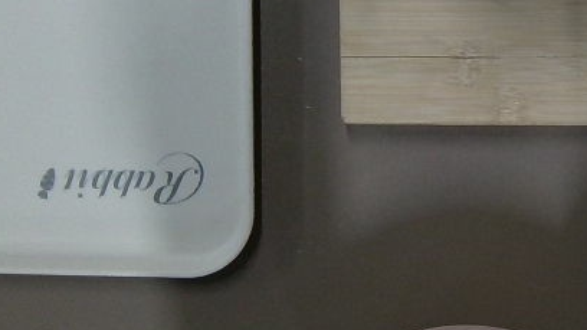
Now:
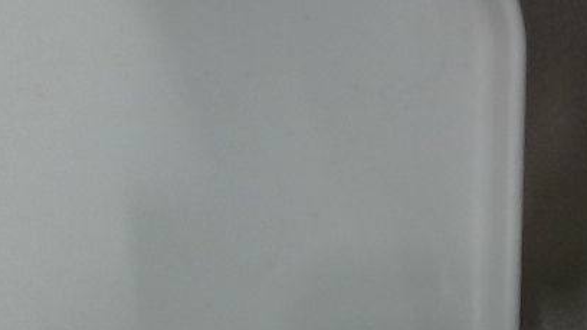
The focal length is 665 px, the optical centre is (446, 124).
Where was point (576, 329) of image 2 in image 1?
[280, 48]
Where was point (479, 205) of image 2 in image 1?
out of view
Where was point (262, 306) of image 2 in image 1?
[130, 5]
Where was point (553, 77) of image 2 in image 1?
out of view
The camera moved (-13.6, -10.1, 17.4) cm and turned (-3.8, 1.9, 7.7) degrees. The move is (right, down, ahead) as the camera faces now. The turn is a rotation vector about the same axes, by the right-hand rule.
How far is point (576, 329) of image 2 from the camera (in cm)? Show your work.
Same point in image 1: (280, 48)
Lens distortion: small
With the camera's turn undone = (280, 48) rotated by (3.8, -1.9, -7.7) degrees = (243, 27)
Disparity in x = 243 - 576 = -333 px
Pixels from centre = 243 - 446 = -203 px
Depth = (focal length * move right - pixels from centre * move ahead) / disparity = (665 * (-13.6) - (-203) * 17.4) / (-333) = (-9044 - (-3532.2)) / (-333) = -5511.8 / (-333) = 16.6 cm
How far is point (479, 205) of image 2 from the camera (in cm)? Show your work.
Same point in image 1: out of view, so can't triangulate
Depth: about 15.4 cm
